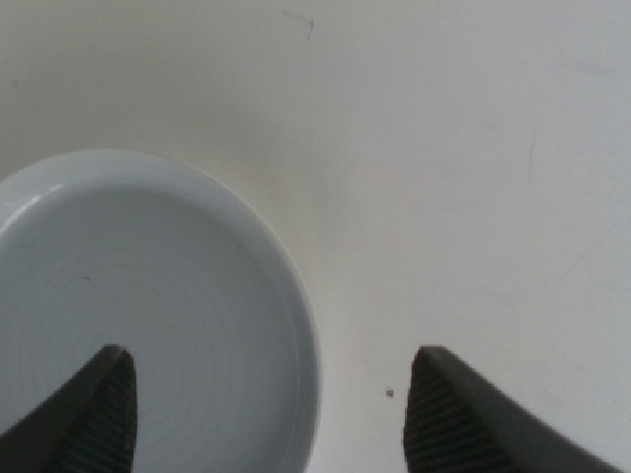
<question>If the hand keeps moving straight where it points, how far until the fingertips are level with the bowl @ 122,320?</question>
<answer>13.9cm</answer>
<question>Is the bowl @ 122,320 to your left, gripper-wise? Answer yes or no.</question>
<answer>yes</answer>
